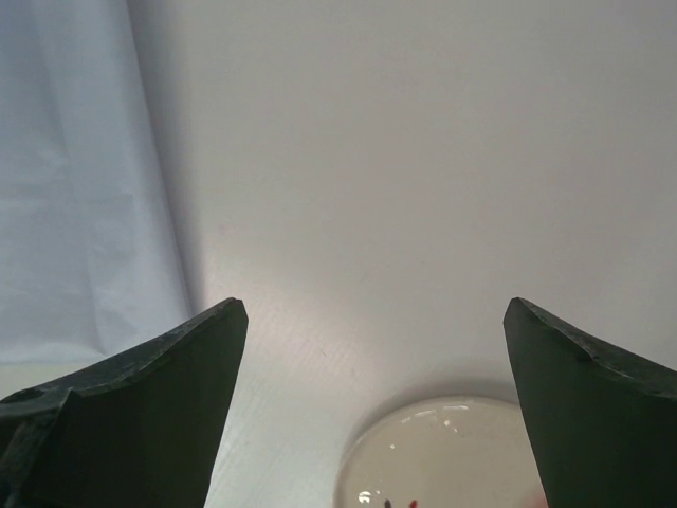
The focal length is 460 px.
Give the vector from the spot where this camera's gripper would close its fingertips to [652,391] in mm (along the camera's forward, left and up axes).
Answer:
(-77, -40, -6)

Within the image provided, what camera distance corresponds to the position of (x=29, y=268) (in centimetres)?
37.1

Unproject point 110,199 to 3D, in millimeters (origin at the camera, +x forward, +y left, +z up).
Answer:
(343, 163, 39)

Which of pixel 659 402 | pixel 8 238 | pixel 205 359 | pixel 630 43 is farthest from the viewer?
pixel 8 238

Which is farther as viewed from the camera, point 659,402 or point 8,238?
point 8,238

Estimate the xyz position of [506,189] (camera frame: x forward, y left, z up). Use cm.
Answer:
(29.1, -11.0, 4.2)

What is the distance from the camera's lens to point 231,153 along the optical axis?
318mm

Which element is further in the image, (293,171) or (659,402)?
(293,171)

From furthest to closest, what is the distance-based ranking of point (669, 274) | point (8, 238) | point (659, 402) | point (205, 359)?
point (8, 238) > point (669, 274) > point (205, 359) > point (659, 402)

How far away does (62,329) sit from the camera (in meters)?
0.382

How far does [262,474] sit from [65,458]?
0.363 metres

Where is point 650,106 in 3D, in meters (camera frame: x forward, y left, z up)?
(0.261, -0.191, 0.091)

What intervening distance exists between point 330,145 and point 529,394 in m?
0.221

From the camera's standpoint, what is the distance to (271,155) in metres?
0.313

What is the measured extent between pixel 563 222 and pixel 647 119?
0.262 ft

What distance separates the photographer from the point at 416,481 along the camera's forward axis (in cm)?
35.8

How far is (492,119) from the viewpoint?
0.921 feet

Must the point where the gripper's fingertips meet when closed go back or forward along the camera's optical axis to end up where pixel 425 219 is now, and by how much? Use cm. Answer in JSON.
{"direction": "forward", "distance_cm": 15.8}

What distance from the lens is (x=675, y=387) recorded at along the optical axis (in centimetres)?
7.3

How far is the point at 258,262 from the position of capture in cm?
33.7

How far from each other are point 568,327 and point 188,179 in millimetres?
282

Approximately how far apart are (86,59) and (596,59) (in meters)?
0.327

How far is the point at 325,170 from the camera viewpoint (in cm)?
30.9

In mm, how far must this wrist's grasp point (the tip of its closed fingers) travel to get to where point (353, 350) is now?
203

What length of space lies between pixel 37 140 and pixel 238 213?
0.495ft

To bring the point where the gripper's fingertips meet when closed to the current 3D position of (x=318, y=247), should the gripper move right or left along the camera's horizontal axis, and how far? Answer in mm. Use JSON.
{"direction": "left", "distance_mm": 25}

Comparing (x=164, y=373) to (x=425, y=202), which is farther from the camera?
(x=425, y=202)
